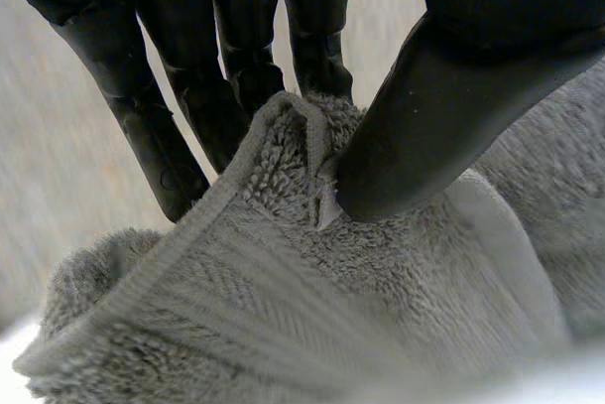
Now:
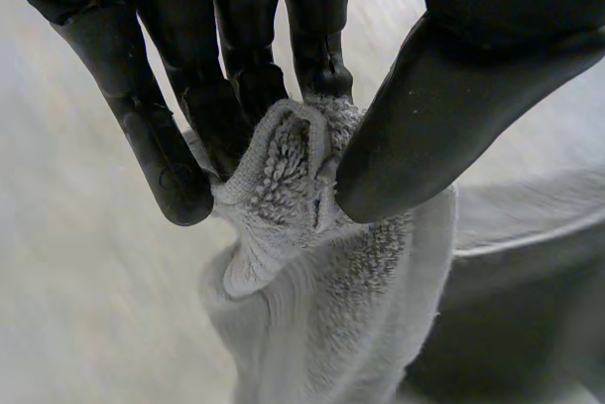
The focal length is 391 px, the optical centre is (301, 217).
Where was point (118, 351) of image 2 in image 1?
[135, 186]
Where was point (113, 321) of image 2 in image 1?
[124, 163]
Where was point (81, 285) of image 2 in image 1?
[90, 138]
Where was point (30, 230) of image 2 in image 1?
[34, 98]
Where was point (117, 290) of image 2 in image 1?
[120, 138]
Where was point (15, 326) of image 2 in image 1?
[52, 175]
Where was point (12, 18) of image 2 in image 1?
out of view
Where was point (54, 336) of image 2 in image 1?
[83, 180]
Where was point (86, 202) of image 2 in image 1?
[70, 67]
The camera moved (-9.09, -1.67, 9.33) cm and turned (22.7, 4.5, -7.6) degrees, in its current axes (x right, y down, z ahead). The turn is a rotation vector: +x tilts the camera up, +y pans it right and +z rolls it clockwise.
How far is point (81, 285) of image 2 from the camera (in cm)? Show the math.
Same point in image 1: (90, 138)
Lens distortion: small
Corrected for the turn = (90, 138) rotated by (-22.7, -4.5, 7.6) degrees = (54, 264)
Disparity in x = 54 − 81 = -27 px
Pixels from centre = 54 − 301 = -247 px
Depth = (focal length × move right − pixels from centre × move ahead) / disparity = (391 × (-9.09) − (-247) × 9.33) / (-27) = (-3554.19 − (-2304.51)) / (-27) = -1249.68 / (-27) = 46.3 cm
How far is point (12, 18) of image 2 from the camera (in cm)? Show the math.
Same point in image 1: out of view, so can't triangulate
Depth ≈ 45.8 cm
